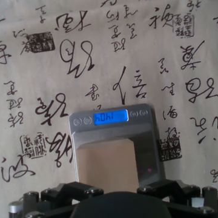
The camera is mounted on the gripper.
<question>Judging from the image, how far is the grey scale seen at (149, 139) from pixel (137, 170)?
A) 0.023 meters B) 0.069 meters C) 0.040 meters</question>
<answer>C</answer>
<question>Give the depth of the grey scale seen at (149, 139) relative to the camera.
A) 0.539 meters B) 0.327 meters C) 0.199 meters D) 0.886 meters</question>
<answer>B</answer>
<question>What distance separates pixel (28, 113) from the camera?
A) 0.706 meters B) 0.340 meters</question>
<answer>B</answer>
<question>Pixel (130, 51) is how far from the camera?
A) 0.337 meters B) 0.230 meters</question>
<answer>A</answer>
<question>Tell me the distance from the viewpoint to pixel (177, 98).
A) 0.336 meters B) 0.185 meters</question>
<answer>A</answer>
